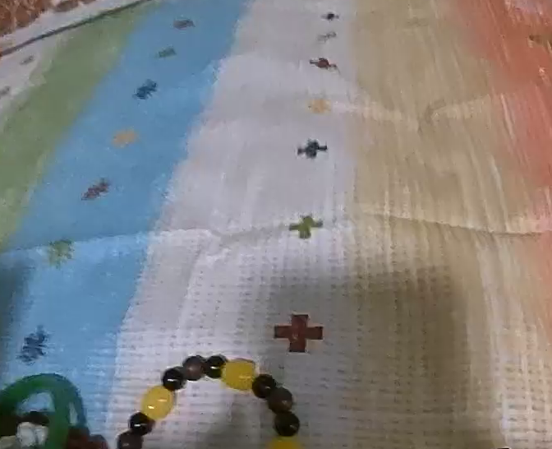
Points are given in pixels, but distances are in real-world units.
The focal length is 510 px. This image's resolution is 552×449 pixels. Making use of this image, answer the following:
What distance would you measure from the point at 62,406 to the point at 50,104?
1.015 feet

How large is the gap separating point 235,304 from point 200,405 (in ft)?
0.160

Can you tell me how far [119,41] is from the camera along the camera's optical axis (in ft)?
1.563

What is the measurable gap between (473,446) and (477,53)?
30.0 cm

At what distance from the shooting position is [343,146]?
287 mm

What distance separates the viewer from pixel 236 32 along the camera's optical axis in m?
0.434

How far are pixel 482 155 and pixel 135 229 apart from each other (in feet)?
0.642

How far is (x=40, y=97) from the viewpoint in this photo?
430mm

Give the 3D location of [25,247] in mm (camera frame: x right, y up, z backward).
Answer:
(-155, -7, -287)

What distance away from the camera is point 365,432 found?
0.171 m

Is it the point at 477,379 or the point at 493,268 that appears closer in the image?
the point at 477,379

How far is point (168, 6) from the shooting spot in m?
0.523

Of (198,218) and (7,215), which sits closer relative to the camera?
(198,218)

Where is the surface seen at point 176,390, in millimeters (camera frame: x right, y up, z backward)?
(-42, -67, -198)

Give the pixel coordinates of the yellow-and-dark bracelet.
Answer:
(219,447)

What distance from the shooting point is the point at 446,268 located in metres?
0.214

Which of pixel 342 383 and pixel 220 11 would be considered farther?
pixel 220 11

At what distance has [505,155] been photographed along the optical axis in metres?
0.263
